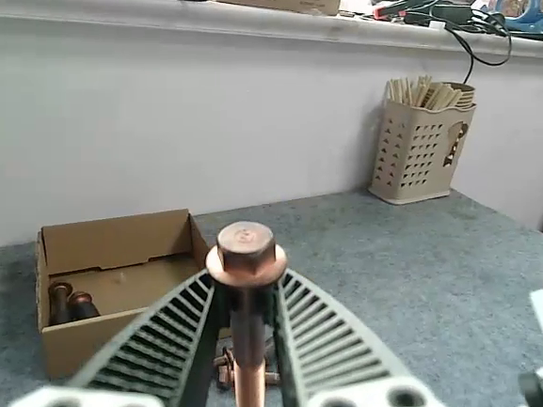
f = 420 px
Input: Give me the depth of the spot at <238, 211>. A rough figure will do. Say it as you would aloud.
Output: six hundred thirteen millimetres
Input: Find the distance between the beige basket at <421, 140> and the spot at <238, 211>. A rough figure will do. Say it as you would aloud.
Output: two hundred ninety-eight millimetres
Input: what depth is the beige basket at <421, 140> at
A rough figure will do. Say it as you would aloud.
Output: six hundred fifty-three millimetres
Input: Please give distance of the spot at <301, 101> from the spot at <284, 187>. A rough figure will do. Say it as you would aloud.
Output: one hundred thirty-one millimetres
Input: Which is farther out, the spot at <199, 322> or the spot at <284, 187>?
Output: the spot at <284, 187>
